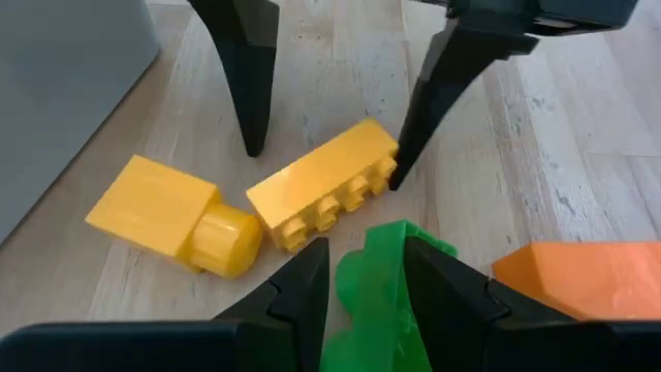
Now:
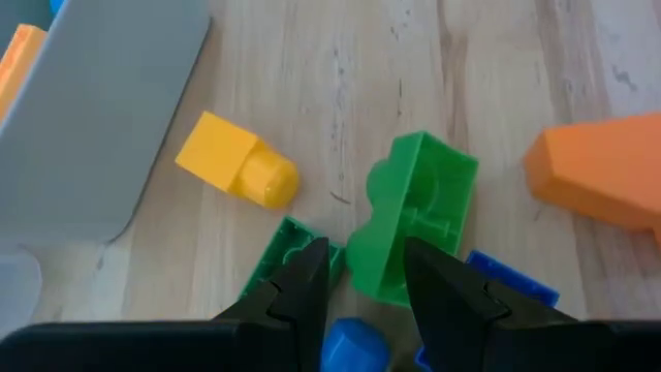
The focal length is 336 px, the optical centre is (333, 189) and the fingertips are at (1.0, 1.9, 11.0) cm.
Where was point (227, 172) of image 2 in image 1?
[174, 233]
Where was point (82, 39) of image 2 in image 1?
out of view
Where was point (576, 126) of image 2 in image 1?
[558, 242]
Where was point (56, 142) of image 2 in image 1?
out of view
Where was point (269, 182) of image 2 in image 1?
[234, 242]
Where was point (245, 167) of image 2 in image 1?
[199, 225]
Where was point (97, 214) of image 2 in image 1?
out of view
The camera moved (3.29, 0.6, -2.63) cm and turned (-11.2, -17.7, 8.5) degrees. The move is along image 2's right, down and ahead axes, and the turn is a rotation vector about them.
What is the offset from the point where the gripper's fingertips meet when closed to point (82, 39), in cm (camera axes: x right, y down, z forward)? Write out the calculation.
Same point in image 1: out of view, so can't triangulate
Estimated depth ≈ 15.6 cm
Right of the camera ≈ -11.8 cm
Down from the camera ≈ -7.1 cm
From the fingertips = (right, down, depth) − fingertips = (-11.8, -7.1, 15.6) − (1.0, 1.9, 11.0) = (-12.8, -9.0, 4.6) cm
Would the fingertips close on that exact spot? no
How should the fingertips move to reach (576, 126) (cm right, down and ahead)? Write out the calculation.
Same point in image 1: (558, 242)
Lens distortion: small
Without the rotation = (558, 242) rotated by (11.2, 17.7, -8.5) degrees = (757, 128)
Parallax in x = 757 − 576 = 181 px
Pixels from centre = 757 − 333 = 424 px
Depth = (focal length × move right − pixels from centre × move ahead) / parallax = (336 × 3.29 − 424 × (-2.63)) / 181 = (1105.44 − (-1115.12)) / 181 = 2220.56 / 181 = 12.3 cm
Right of the camera = (x − centre x) × depth / focal length = (576 − 333) × 12.3 / 336 = 8.9 cm
Down from the camera = (y − centre y) × depth / focal length = (126 − 189) × 12.3 / 336 = -2.3 cm
From the fingertips = (right, down, depth) − fingertips = (8.9, -2.3, 12.3) − (1.0, 1.9, 11.0) = (7.9, -4.2, 1.3) cm
Would the fingertips close on that exact spot? no
